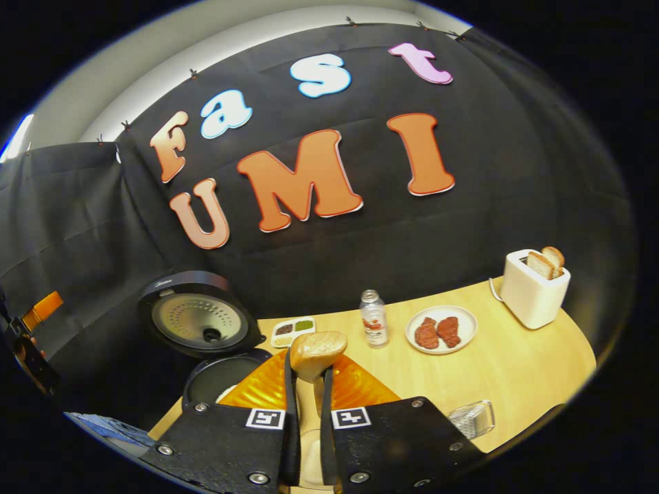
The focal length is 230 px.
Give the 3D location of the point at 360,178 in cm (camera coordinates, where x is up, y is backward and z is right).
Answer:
(24.1, -64.5, 9.8)

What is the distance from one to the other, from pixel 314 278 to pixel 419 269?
0.385 m

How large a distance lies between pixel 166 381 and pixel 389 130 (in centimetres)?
143.9

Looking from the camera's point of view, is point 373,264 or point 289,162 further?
point 373,264

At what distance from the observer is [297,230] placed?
744 mm

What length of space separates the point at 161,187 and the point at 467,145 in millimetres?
1253

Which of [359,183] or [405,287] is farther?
[405,287]

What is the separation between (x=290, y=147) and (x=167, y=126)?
2.128 feet

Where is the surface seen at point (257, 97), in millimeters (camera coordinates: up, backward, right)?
(613, -576, -233)

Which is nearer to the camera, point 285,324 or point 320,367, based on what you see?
point 320,367

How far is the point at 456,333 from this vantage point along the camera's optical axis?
47.0 cm

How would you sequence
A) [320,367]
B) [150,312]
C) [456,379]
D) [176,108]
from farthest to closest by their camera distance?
1. [176,108]
2. [456,379]
3. [150,312]
4. [320,367]

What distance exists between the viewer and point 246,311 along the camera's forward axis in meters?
0.373

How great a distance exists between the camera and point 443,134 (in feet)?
1.778

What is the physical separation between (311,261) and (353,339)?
34.1cm

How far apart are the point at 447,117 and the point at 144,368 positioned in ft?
5.194

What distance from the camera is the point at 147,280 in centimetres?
75.5

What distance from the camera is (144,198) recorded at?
31.28 inches

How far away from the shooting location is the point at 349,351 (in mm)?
562

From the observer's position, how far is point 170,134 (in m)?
0.660

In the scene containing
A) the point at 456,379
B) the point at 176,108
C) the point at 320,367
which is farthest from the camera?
the point at 176,108

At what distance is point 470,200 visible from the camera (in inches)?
23.66

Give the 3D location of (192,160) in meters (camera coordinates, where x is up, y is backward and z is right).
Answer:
(0.407, -0.694, -0.540)
